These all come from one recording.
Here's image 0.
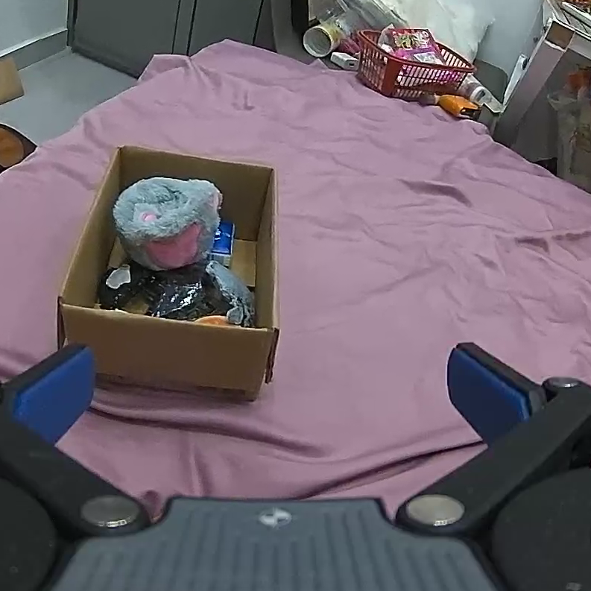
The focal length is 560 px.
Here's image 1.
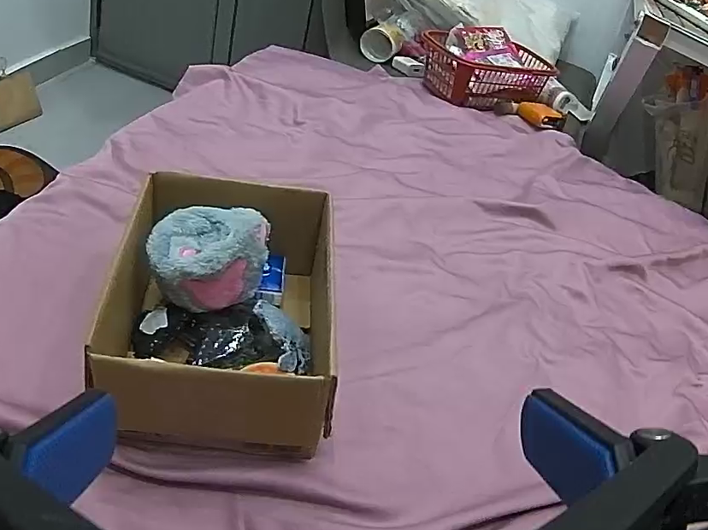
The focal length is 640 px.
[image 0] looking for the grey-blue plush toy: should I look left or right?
left
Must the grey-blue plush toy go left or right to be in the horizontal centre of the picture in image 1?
right
